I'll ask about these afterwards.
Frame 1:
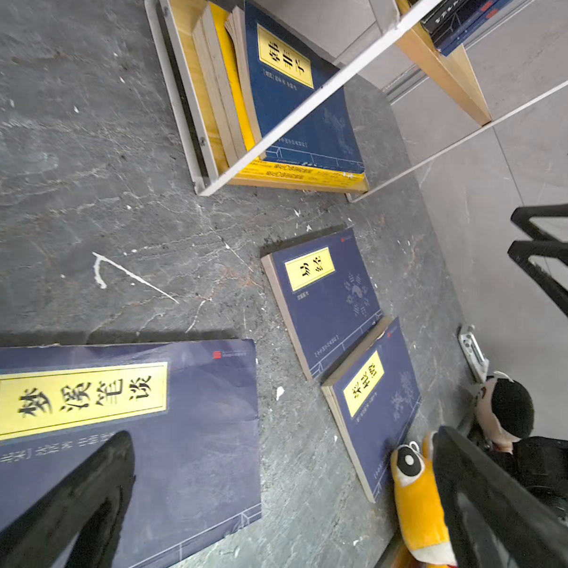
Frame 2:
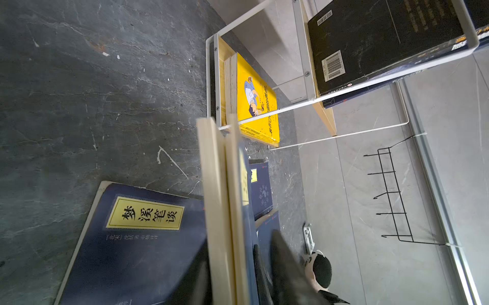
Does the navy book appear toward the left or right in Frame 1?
Right
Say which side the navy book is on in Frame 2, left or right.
Left
